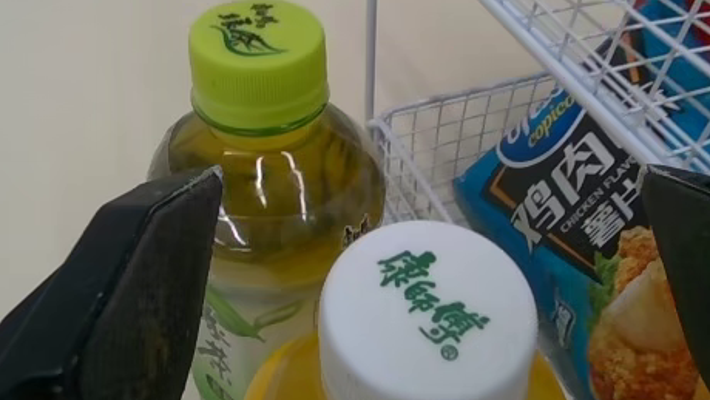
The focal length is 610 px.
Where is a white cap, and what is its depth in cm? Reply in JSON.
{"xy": [429, 315], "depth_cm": 8.0}
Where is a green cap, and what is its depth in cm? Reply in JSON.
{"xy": [253, 48], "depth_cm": 12.7}
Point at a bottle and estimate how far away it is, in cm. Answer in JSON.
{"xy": [422, 393], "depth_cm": 7.2}
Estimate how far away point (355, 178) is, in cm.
15.1
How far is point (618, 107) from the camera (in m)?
0.126
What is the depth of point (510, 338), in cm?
7.7
